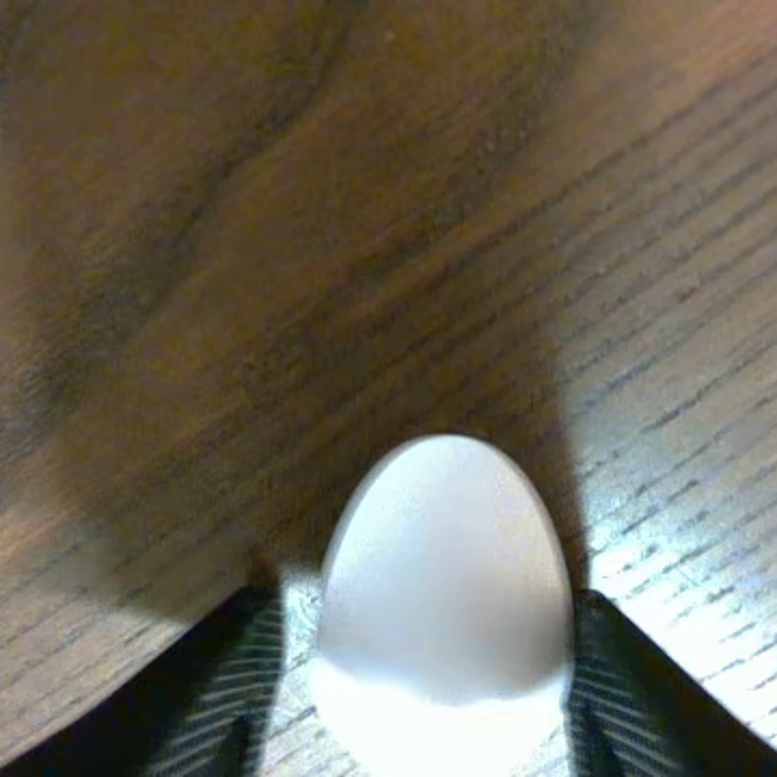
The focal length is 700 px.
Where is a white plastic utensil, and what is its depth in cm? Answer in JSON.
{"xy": [441, 657], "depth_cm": 8.8}
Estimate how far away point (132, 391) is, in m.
0.09
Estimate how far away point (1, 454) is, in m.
0.09
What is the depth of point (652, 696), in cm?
6.7
